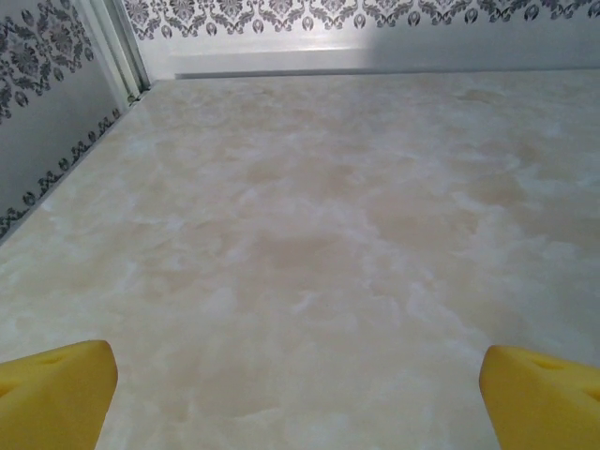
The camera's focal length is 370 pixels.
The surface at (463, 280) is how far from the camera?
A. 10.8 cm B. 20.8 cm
B

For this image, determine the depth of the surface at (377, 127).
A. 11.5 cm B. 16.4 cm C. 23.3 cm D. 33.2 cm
D

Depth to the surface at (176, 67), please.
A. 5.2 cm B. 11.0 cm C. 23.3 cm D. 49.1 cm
D

